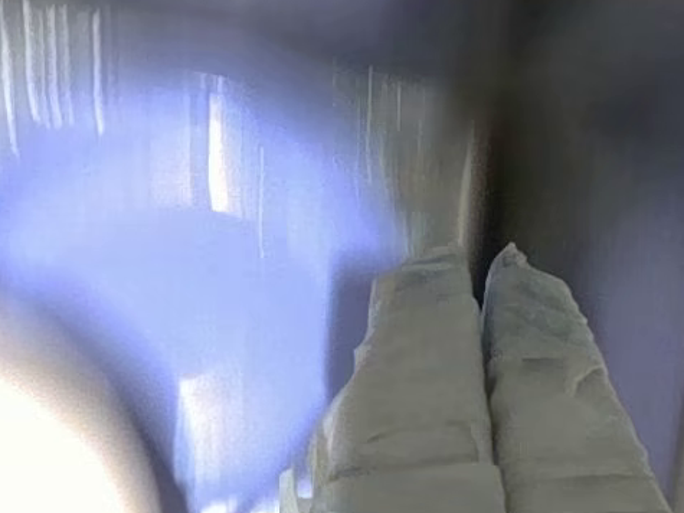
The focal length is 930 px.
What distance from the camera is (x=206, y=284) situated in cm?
40.9

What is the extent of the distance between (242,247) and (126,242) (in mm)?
50

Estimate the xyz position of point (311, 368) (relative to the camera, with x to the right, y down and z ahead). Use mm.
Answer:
(-13, 49, 405)

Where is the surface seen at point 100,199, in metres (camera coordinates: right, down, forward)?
(-0.104, -0.024, 0.410)

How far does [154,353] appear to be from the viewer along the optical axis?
0.401 metres

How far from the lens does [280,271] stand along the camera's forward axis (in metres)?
0.412

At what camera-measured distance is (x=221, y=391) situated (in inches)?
15.77

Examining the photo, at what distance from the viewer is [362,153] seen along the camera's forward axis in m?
0.427

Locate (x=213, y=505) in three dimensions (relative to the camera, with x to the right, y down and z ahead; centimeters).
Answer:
(-5.4, 10.6, 38.9)

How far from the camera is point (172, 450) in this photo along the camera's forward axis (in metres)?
0.393

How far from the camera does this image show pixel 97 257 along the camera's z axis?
1.333 feet

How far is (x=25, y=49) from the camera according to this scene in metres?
0.420

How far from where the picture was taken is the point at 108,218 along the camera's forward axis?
40.9 centimetres
